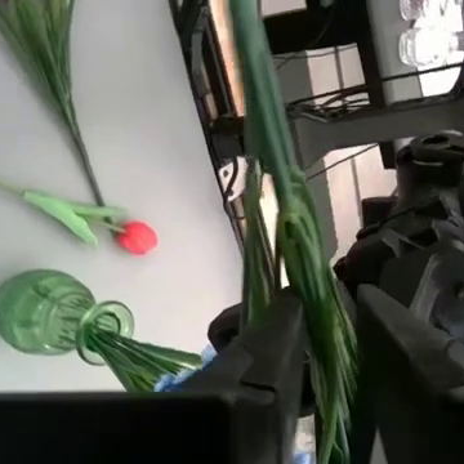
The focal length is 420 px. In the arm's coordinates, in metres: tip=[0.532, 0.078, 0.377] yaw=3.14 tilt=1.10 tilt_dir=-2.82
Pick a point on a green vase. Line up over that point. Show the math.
Green vase: at (48, 311)
Spot straight below the gripper: left of the image
Error right in the image ≈ 0.103 m
Error up in the image ≈ -0.061 m
Image right, in the arm's axes = (cos(yaw), sin(yaw)) = (cos(3.14), sin(3.14)) = (-1.000, 0.002)
Image up, in the arm's axes = (-sin(yaw), cos(yaw)) = (-0.002, -1.000)
Move = error right × image right + error up × image up = 0.103 × (-1.000, 0.002) + (-0.061) × (-0.002, -1.000) = (-0.103, 0.061) m
New position = tip + move = (0.532, 0.078) + (-0.103, 0.061) = (0.429, 0.139) m
Distance to move = √((-0.103)² + 0.061²) = 0.120 m
Lined up before the move (within 0.02 m)? 0.120 ≥ 0.02, so no
